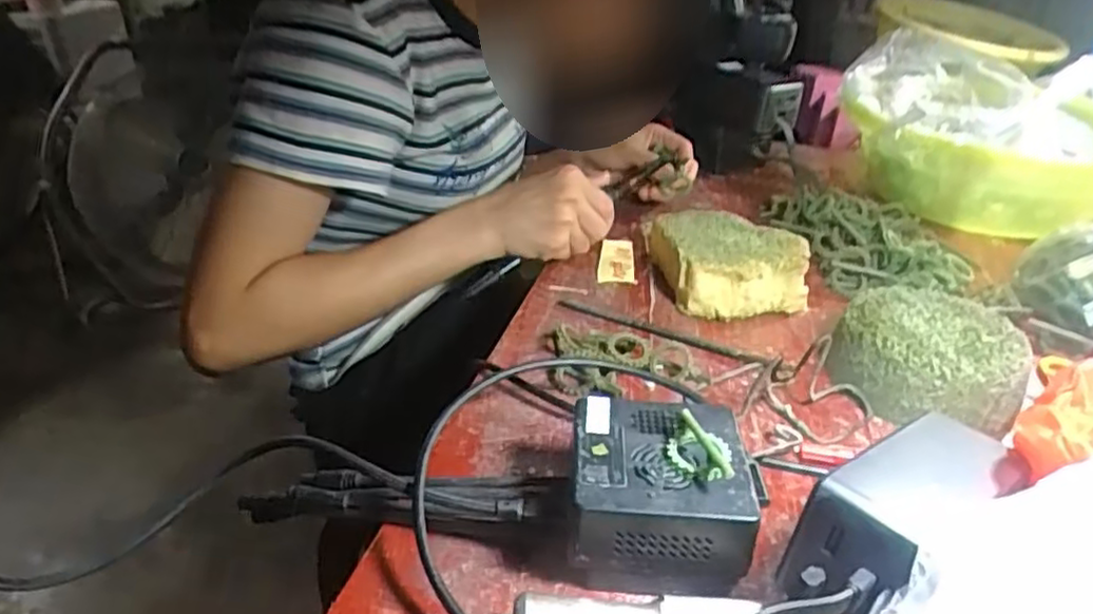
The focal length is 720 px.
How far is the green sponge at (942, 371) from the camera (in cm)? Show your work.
Edge pixels: (833, 336), (1027, 385)
Physical size ≈ 12.3 cm
Size in pixels = √((1027 − 833)² + (385 − 336)²) = 200 px
Distance = focal length × physical size / size in pixels = 720 × 12.3 / 200 = 44.3 cm
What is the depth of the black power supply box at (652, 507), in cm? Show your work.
Edge pixels: (664, 402), (664, 593)
Physical size ≈ 8.7 cm
Size in pixels = 593 − 402 = 191 px
Distance = focal length × physical size / size in pixels = 720 × 8.7 / 191 = 32.8 cm
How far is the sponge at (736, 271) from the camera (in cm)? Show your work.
Edge pixels: (647, 252), (810, 252)
Physical size ≈ 12.3 cm
Size in pixels = 810 − 647 = 163 px
Distance = focal length × physical size / size in pixels = 720 × 12.3 / 163 = 54.3 cm
